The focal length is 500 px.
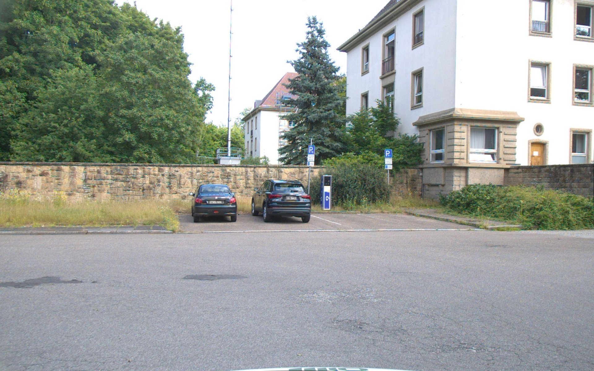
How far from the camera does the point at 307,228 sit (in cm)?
1713

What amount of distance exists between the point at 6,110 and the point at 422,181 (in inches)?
1158

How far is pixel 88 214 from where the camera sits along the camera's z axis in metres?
17.3

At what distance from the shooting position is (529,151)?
2754 cm

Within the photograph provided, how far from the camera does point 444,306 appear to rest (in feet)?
19.9

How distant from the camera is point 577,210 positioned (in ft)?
64.6

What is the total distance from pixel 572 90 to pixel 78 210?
26.2 m

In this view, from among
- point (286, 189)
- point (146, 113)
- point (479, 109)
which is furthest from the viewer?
point (146, 113)

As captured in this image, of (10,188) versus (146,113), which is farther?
(146,113)

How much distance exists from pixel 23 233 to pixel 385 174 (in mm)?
19333

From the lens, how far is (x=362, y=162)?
1123 inches

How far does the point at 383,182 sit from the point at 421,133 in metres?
5.56

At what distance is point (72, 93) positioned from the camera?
3320cm

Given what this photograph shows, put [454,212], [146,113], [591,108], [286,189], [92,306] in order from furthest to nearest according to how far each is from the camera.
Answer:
[146,113], [591,108], [454,212], [286,189], [92,306]

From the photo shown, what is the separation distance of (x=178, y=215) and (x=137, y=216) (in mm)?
3330

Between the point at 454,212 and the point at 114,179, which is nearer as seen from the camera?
the point at 454,212

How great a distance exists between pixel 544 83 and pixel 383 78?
10730mm

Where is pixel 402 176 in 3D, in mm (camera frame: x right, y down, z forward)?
(5860, -341, 29096)

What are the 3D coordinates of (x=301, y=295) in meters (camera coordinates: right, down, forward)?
(-0.01, 1.41, 6.56)

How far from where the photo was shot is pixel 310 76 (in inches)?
1221

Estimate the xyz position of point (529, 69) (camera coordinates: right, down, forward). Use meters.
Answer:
(12.53, -5.94, 27.48)

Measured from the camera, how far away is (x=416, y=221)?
2012 cm

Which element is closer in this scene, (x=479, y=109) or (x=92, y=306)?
(x=92, y=306)
